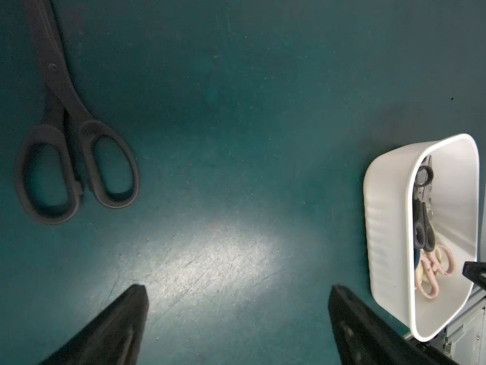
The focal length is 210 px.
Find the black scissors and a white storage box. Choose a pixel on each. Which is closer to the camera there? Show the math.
Black scissors: pixel (63, 98), depth ≈ 14.4 cm
White storage box: pixel (389, 177), depth ≈ 24.8 cm
Compare the depths: 14.4 < 24.8
Closer: black scissors
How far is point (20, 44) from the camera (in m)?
0.137
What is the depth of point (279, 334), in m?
0.255
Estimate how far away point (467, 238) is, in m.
0.306
